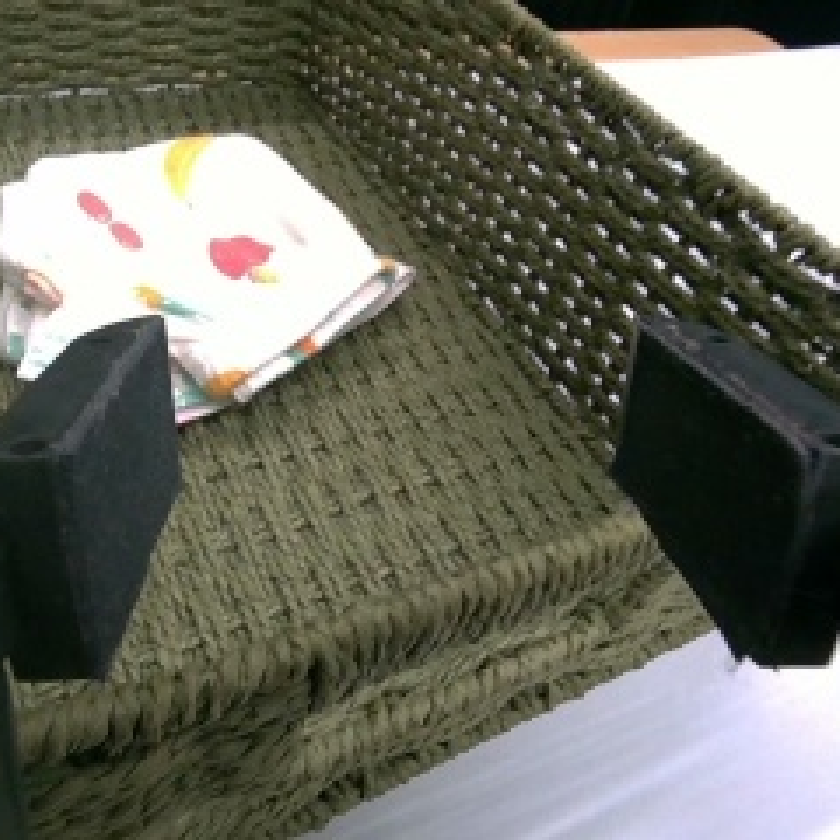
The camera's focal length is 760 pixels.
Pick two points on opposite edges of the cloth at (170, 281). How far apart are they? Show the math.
Physical span ≈ 13.9 cm
Endpoints: (0, 308), (373, 250)
Span in pixels = √((373 − 0)² + (308 − 250)²) = 377 px
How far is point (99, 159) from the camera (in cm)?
31.0
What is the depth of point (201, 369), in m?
0.255
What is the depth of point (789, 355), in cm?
21.2
